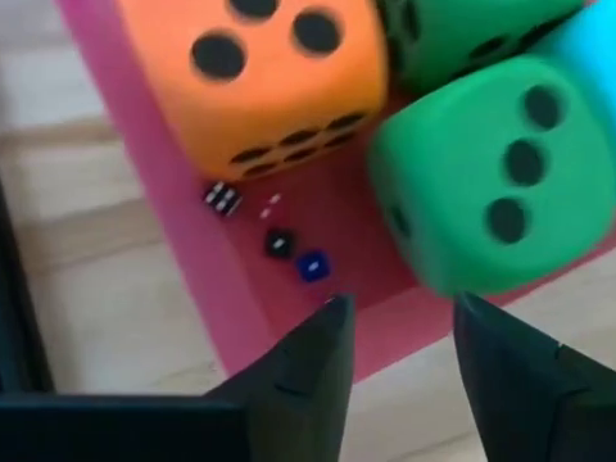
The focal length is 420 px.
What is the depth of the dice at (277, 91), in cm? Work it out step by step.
Physical span ~ 8.0 cm
Endpoints: (153, 91), (385, 91)
Span in pixels = 385 - 153 = 232 px
Distance from the camera = focal length * physical span / span in pixels = 420 * 8.0 / 232 = 14.5 cm
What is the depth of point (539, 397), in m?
0.064
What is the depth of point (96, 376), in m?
0.196
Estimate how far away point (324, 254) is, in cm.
21.3
